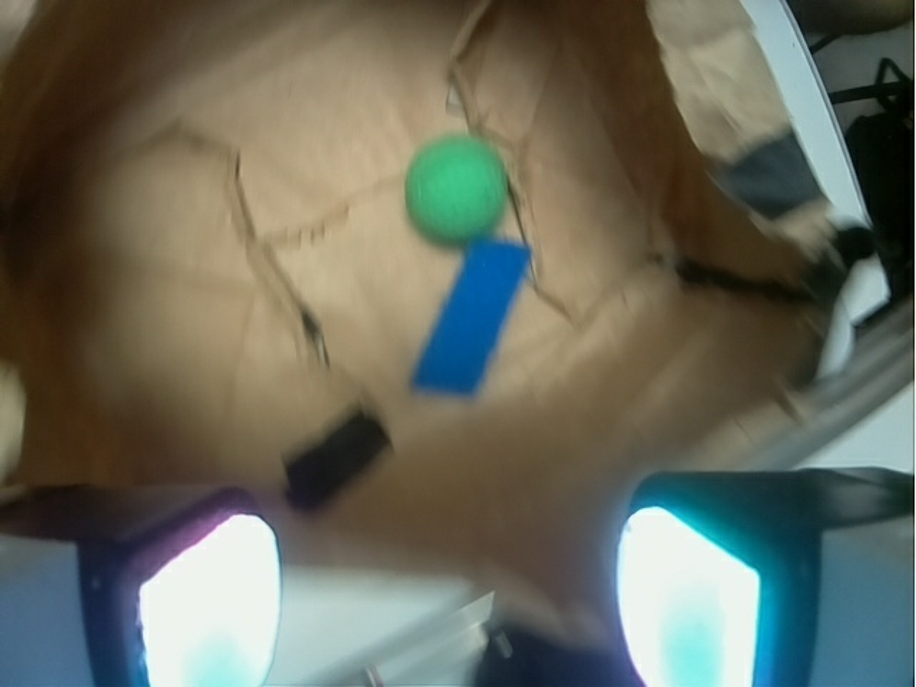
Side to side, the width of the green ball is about 4 centimetres.
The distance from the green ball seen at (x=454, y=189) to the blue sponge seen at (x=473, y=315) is 5 centimetres.
